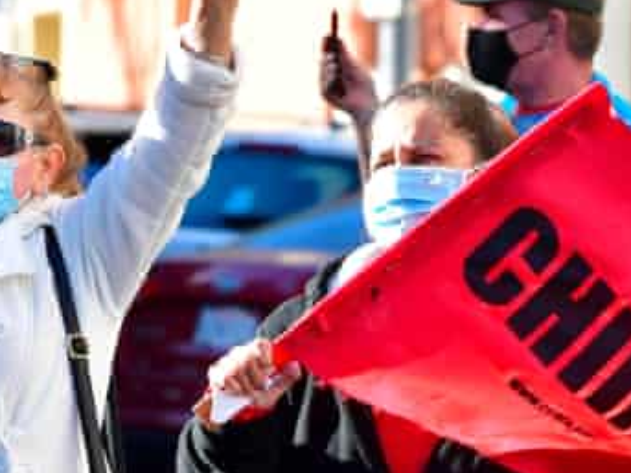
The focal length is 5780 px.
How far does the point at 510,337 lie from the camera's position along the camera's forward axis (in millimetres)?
9087

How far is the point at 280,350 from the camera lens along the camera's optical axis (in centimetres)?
896

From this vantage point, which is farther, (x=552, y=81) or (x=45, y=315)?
(x=552, y=81)

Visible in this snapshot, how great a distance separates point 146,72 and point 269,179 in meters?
22.3

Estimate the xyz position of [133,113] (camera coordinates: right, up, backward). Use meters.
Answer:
(-0.84, 0.57, -26.71)

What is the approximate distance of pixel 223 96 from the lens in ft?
31.7

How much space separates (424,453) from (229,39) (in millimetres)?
825

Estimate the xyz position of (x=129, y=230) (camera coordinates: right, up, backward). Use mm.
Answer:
(-311, 9, -9661)

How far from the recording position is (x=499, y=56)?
1286cm

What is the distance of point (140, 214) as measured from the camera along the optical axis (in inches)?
380

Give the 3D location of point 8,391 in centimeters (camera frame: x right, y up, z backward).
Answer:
(-50, -25, -947)

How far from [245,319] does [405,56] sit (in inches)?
356

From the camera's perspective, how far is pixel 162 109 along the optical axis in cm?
969

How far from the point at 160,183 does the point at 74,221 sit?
188 mm

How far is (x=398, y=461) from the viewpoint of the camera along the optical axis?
9322 millimetres

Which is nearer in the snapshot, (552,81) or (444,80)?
(444,80)

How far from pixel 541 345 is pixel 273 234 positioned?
1410cm

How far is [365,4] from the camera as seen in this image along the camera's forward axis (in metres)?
32.8

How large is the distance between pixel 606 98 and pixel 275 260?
45.4 feet

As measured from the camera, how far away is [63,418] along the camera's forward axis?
9.54 meters

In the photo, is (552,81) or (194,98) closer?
(194,98)
